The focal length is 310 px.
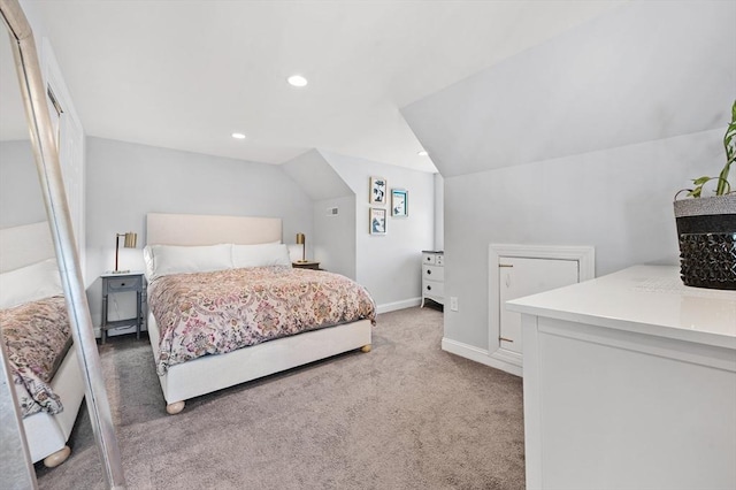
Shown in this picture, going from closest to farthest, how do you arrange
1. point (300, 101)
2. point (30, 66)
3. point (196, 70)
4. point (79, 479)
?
point (30, 66), point (79, 479), point (196, 70), point (300, 101)

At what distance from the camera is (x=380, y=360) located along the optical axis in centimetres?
273

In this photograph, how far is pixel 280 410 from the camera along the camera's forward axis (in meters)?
1.96

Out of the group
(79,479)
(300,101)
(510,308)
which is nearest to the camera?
(510,308)

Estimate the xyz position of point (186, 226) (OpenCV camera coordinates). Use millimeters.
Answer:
(-2222, -233, 3834)

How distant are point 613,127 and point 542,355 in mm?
1785

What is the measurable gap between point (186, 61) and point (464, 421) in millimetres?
2763

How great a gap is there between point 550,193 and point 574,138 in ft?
1.28

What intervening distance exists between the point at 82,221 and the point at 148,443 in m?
2.55

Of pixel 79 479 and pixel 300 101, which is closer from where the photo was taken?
pixel 79 479

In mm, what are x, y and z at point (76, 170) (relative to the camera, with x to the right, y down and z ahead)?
(-2567, -653, 2752)

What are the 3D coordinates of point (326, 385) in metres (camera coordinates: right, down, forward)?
(-0.31, 1.02, 2.27)

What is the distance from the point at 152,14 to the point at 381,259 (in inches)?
137

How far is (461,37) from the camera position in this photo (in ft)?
5.54

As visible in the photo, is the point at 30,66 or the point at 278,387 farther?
the point at 278,387

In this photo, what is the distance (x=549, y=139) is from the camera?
2.12m

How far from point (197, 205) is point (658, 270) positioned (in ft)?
14.5

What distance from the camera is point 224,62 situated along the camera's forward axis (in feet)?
6.46

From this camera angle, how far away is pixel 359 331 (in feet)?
9.43

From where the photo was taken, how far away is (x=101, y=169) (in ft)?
11.2

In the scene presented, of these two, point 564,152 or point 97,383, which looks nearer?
point 97,383

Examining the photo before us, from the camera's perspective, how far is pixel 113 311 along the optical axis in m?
3.41

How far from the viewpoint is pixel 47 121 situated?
1118 mm
